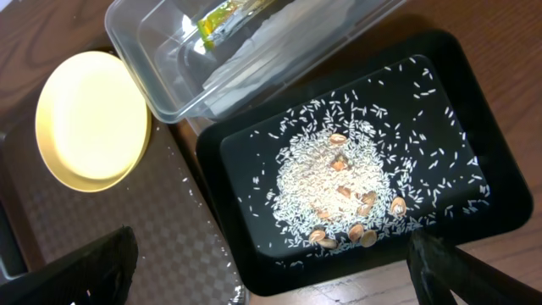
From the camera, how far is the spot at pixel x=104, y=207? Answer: 37.4 centimeters
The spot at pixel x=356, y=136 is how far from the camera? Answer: 28.8 centimeters
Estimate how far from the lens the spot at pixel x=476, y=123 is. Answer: 25.0 centimeters
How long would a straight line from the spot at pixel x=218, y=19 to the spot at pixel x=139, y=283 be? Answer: 34.5 centimeters
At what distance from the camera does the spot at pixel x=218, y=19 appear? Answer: 30.6 centimeters
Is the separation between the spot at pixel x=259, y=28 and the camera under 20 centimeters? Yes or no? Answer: no
